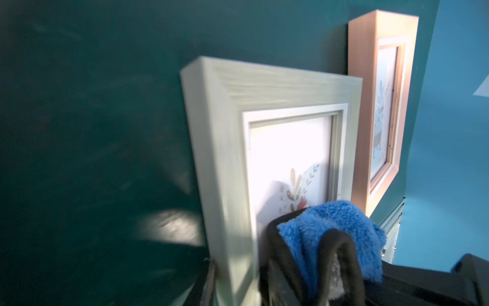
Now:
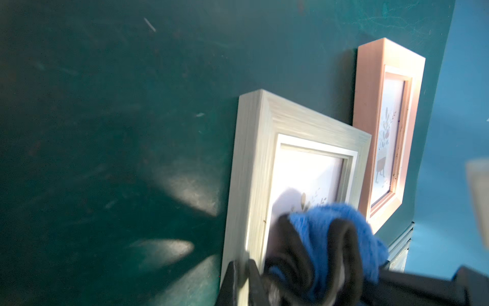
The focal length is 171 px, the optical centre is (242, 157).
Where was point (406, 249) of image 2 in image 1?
[398, 222]
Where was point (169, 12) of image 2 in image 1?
out of view
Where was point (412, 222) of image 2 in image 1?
[404, 198]
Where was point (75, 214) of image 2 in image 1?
[83, 198]
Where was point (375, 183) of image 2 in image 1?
[374, 159]
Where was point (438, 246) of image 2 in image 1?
[428, 218]
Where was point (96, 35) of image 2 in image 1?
out of view
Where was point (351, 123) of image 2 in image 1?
hidden
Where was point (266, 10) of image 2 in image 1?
out of view
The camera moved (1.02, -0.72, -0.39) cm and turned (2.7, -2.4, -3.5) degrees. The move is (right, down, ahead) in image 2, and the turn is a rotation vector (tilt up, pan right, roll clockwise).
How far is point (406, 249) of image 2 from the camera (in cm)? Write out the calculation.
In image 1: (398, 222)
Lens distortion: small, but non-square pixels can throw off triangulation
Depth by eye ≈ 43.8 cm
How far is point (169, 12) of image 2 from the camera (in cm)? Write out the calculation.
In image 1: out of view, so can't triangulate
Depth by eye ≈ 7.1 cm
